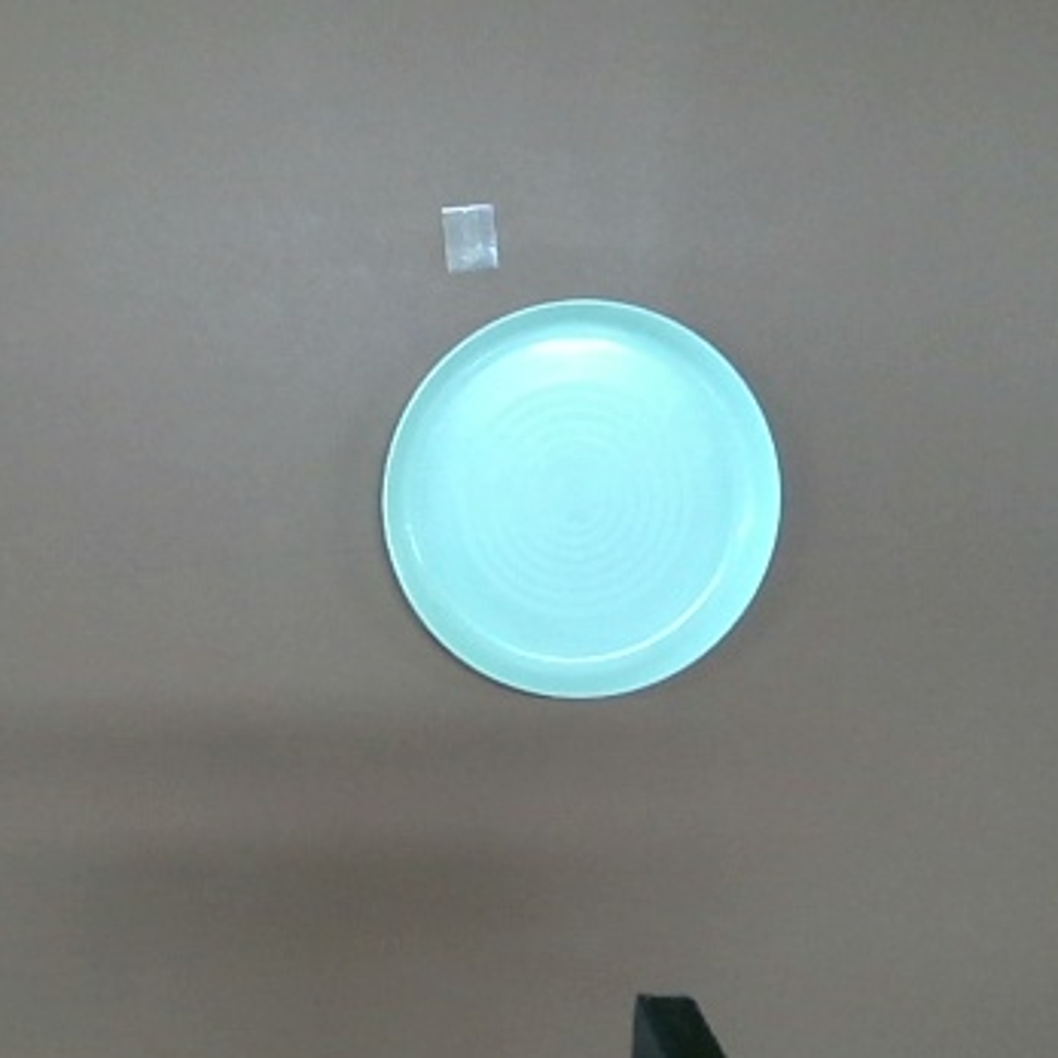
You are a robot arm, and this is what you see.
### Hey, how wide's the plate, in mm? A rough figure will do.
185 mm

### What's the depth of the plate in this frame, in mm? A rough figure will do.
558 mm

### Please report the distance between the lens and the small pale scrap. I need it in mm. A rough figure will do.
547 mm

